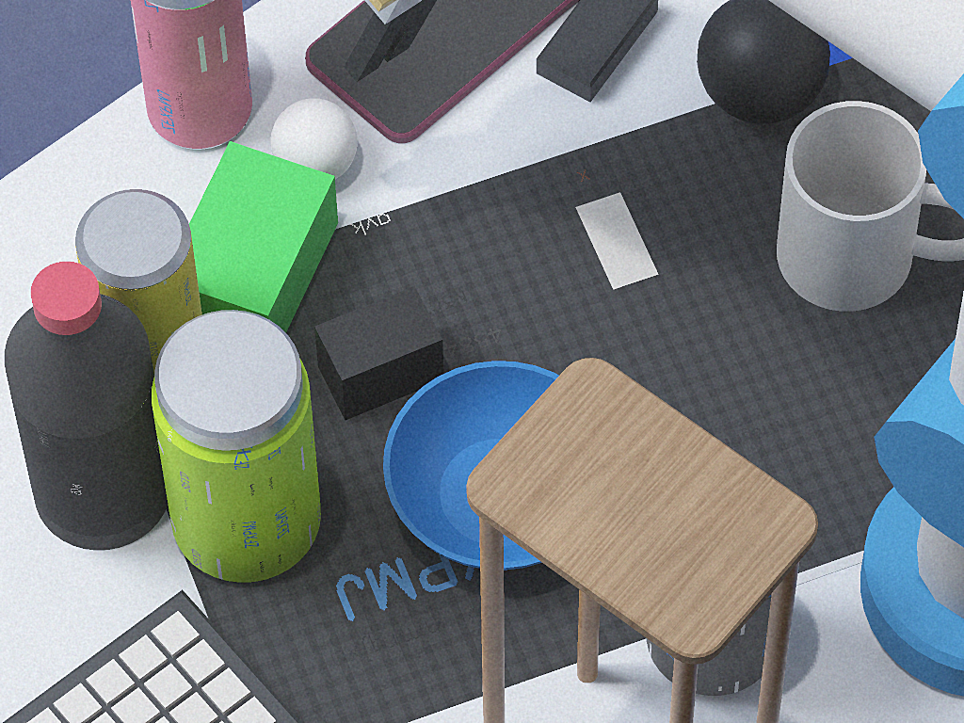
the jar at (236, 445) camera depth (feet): 6.1
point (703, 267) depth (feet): 6.8
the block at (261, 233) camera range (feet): 6.7
